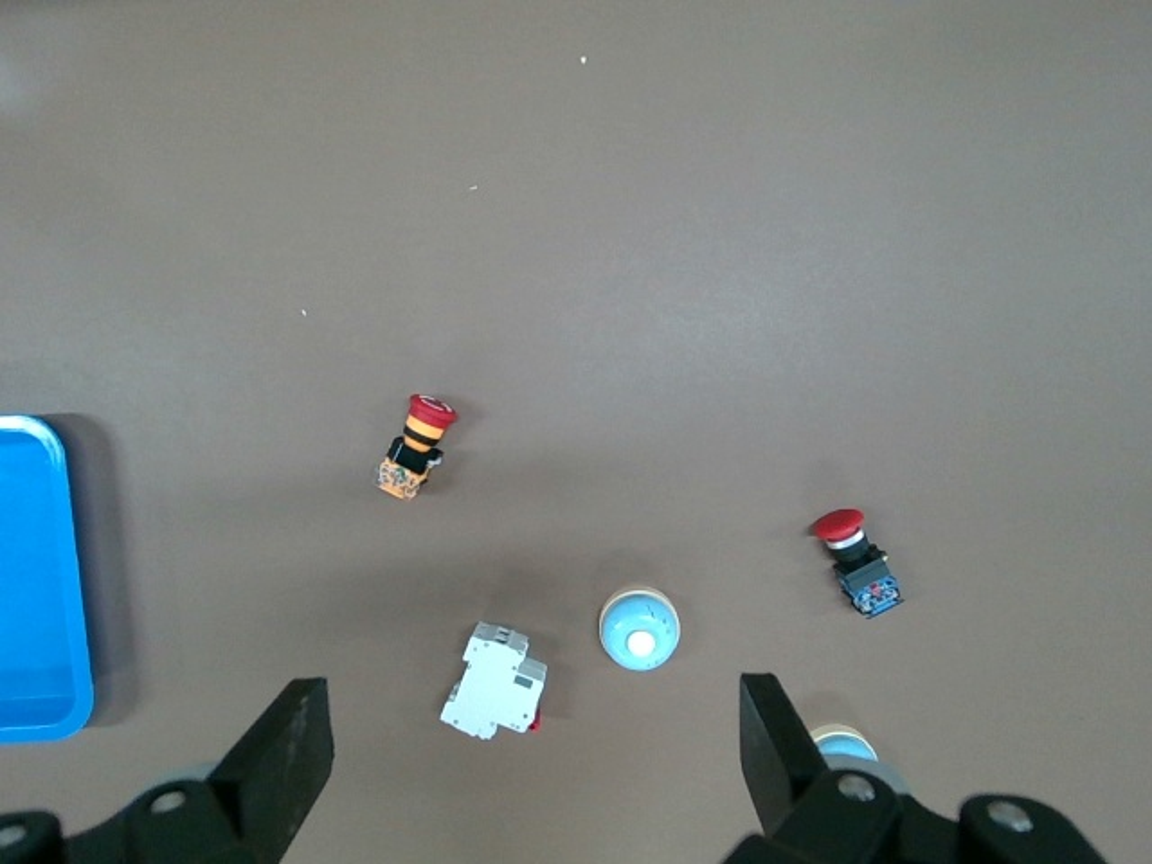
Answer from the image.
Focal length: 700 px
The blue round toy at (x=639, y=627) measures 0.061 meters across.
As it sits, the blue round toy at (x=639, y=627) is 0.036 meters tall.
